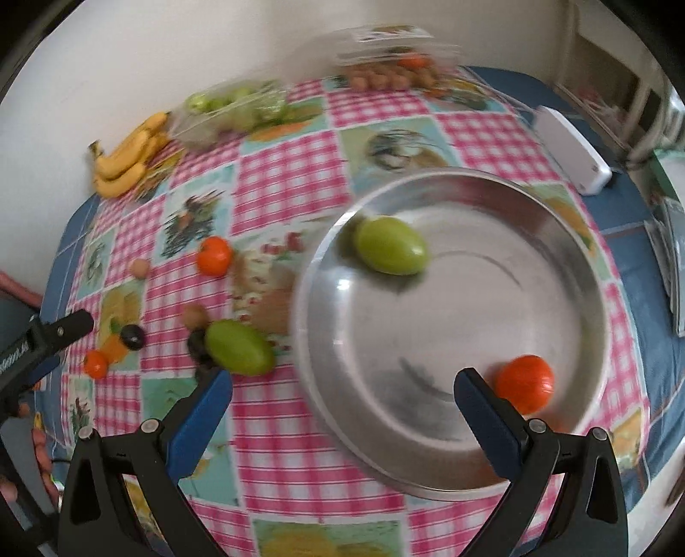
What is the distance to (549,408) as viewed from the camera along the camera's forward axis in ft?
0.439

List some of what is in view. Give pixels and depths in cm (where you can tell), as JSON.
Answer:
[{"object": "metal plate", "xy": [570, 343]}, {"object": "green fruit", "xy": [392, 245], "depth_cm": 17.3}, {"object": "orange fruit", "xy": [525, 382], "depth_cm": 12.2}]

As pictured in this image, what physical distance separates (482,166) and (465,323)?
16.9 centimetres

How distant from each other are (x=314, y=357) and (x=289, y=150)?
24.3 centimetres

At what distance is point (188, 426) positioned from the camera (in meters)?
0.066

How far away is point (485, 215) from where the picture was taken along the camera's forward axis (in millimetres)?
194

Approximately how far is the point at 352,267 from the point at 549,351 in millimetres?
172

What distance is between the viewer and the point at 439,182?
190 mm

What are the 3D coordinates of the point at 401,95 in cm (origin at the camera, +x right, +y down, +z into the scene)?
(8.5, -28.0, 28.5)

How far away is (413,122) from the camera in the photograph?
257mm

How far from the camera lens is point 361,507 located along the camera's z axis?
0.141 meters

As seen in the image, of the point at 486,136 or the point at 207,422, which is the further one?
the point at 486,136

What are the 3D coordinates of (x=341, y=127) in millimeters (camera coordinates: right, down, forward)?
(1, -202, 272)

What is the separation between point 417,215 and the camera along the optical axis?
205mm

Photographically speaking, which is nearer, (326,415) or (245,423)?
(326,415)

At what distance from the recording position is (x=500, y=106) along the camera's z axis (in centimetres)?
24.8

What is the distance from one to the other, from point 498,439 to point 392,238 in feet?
0.454

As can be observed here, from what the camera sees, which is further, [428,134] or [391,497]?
[428,134]
